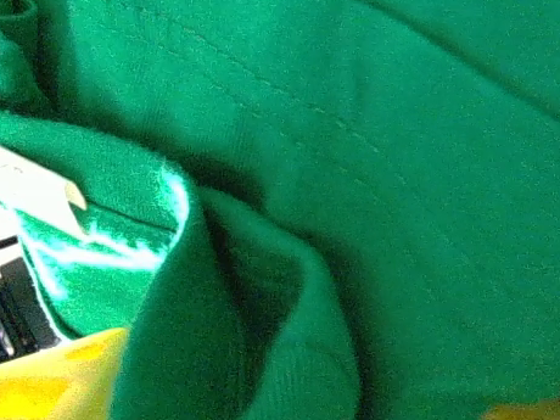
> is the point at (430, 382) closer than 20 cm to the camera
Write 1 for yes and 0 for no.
1
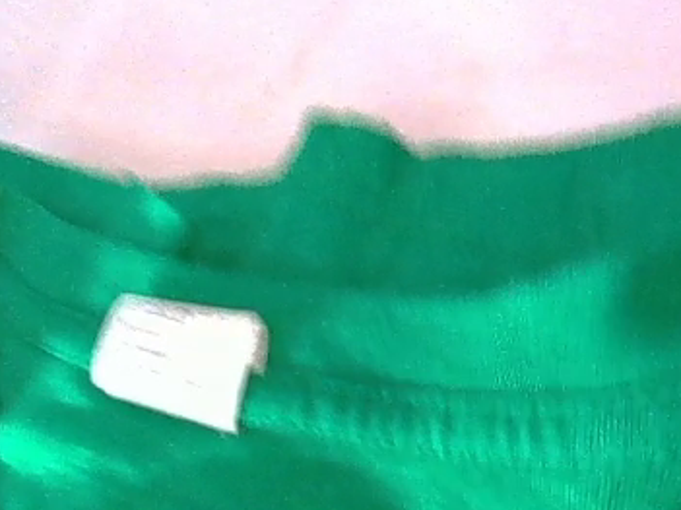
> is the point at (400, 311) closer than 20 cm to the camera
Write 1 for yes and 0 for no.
1
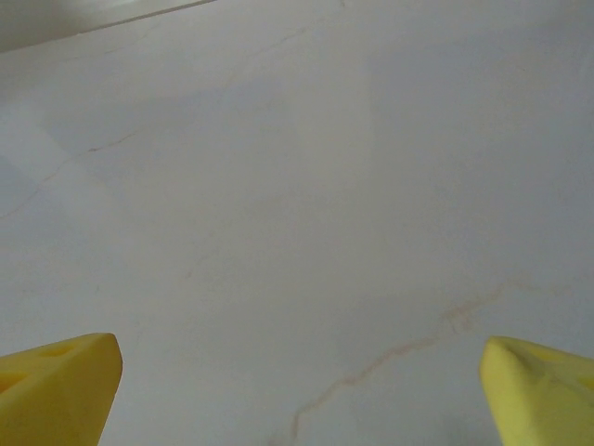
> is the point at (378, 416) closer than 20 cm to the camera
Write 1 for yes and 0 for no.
1
